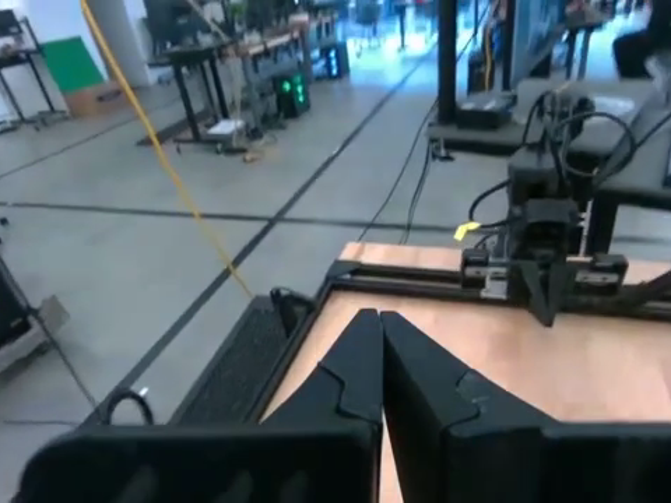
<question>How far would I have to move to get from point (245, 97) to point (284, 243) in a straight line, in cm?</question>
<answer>Straight line: 273.2 cm.</answer>
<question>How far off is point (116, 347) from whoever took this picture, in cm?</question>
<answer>Estimated at 217.4 cm.</answer>
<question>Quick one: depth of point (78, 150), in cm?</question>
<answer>I'd say 522.0 cm.</answer>
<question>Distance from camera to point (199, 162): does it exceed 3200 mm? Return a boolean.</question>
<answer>True</answer>
